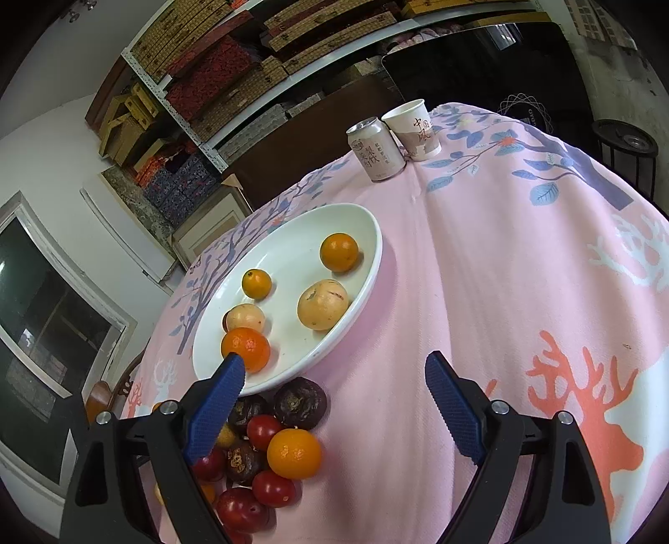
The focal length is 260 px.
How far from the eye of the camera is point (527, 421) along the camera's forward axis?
0.060 meters

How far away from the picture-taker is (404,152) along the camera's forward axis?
15.09 inches

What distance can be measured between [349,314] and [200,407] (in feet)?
0.388

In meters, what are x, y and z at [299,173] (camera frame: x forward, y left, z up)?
(1.109, 0.169, 0.516)

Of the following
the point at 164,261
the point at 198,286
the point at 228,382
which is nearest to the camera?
the point at 228,382

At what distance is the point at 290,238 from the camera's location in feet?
1.182

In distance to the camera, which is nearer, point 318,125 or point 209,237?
point 318,125

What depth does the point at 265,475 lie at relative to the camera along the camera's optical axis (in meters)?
0.133

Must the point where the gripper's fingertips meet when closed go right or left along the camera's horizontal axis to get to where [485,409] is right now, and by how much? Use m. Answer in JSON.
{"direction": "right", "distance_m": 0.048}

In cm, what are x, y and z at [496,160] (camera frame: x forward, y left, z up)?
(22.4, -18.0, 14.0)

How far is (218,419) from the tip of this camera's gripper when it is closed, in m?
0.069

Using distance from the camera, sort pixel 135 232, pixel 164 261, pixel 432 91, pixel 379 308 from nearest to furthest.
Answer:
pixel 379 308
pixel 432 91
pixel 135 232
pixel 164 261

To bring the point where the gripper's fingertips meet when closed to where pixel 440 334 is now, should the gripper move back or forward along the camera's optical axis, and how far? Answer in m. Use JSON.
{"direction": "forward", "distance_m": 0.033}

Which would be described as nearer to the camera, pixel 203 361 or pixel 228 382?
pixel 228 382

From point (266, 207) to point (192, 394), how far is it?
23.45 inches

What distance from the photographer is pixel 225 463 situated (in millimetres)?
158

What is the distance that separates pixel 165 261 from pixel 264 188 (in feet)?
2.726

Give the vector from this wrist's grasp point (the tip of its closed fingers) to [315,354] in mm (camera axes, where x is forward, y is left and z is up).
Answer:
(37, 15, -9)

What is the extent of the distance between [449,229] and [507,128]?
0.212 m

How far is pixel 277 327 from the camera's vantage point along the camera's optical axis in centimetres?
25.9

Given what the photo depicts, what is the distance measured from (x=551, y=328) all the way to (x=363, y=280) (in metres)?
0.161

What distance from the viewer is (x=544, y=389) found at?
0.094m

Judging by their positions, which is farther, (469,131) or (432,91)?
(432,91)

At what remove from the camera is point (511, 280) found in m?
0.144

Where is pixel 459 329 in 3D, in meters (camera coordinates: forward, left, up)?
(0.153, -0.081, -0.029)

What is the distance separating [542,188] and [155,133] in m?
1.801

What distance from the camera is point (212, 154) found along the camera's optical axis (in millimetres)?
1085
